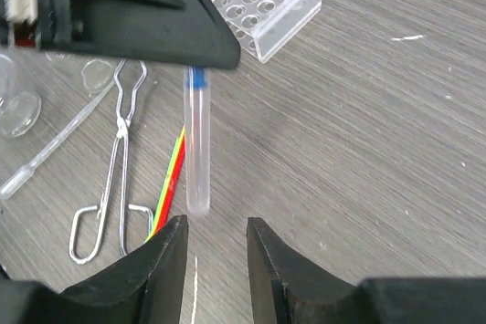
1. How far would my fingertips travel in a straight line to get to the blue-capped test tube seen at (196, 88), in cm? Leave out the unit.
7
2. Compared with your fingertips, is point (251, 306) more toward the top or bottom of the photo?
bottom
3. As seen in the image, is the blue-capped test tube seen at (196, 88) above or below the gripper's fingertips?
above
